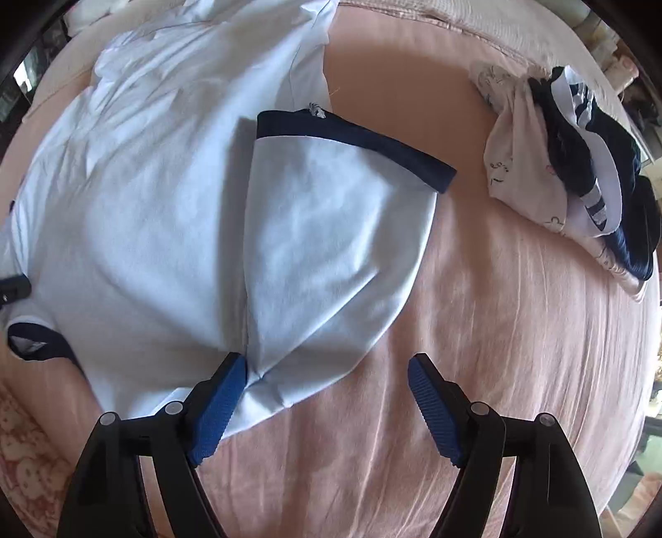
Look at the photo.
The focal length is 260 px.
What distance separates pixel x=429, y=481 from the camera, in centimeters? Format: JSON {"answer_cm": 7.9}
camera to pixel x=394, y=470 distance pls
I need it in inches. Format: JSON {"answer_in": 3.2}
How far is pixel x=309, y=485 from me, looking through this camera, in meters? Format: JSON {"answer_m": 0.077}
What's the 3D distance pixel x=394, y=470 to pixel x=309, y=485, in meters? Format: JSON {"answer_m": 0.036}
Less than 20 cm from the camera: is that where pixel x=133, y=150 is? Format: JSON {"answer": true}
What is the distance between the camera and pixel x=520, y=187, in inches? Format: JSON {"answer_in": 4.5}
